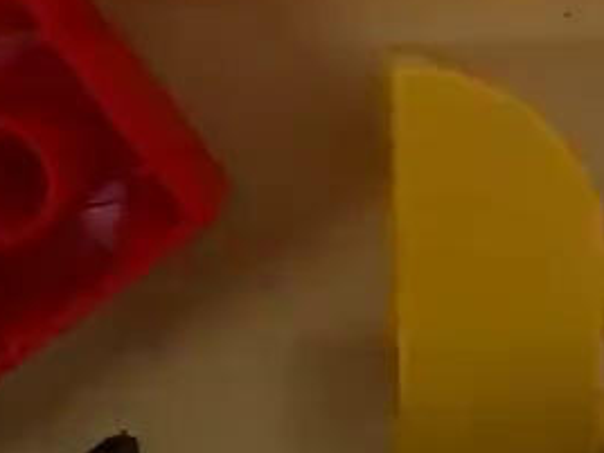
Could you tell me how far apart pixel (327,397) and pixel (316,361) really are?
0.5 centimetres
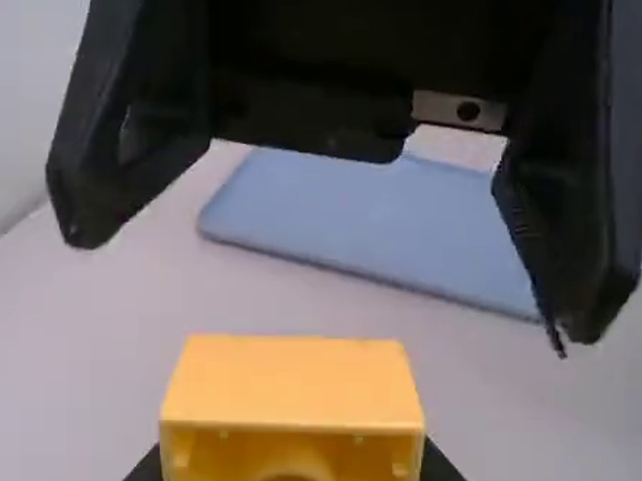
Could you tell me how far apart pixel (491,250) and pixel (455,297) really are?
10.2 centimetres
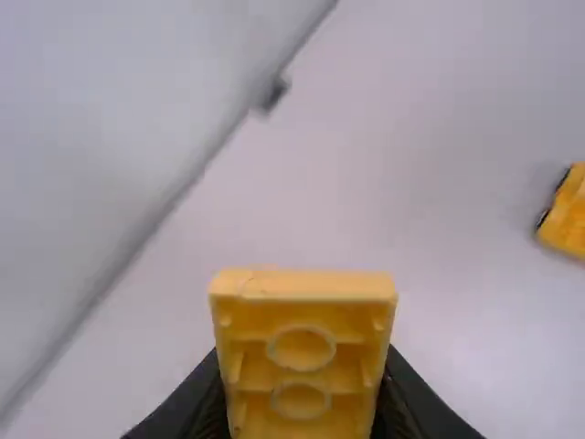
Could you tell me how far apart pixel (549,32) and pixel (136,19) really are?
48.7 centimetres
